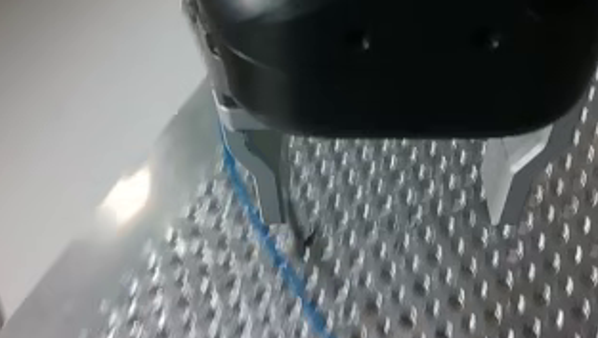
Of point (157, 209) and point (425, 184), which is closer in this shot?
point (425, 184)

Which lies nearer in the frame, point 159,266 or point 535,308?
point 535,308

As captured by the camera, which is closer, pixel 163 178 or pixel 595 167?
pixel 595 167

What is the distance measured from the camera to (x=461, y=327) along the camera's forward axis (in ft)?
0.970

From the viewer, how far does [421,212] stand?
340 mm

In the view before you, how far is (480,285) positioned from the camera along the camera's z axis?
0.307 meters

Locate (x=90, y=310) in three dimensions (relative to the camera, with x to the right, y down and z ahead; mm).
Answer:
(-119, 81, 342)

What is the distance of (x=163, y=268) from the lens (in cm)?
35.0

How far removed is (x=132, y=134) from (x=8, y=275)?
0.125 m

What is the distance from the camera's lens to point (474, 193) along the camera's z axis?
34.2cm

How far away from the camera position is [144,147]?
422 mm

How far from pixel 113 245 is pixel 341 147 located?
0.154 m

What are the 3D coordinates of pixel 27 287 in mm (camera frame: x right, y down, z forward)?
(-169, 74, 378)

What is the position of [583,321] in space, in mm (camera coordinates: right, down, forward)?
(145, 78, 286)

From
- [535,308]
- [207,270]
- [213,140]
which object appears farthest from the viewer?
[213,140]

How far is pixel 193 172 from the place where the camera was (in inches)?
15.29

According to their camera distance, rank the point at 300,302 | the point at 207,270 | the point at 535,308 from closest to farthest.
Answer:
the point at 535,308 → the point at 300,302 → the point at 207,270

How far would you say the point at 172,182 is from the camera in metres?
0.387

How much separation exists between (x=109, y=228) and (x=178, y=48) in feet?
0.597

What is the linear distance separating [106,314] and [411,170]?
198 mm

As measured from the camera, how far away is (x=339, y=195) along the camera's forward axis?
359 mm

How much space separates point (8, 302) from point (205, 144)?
0.509 ft

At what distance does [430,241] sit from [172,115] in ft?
0.722
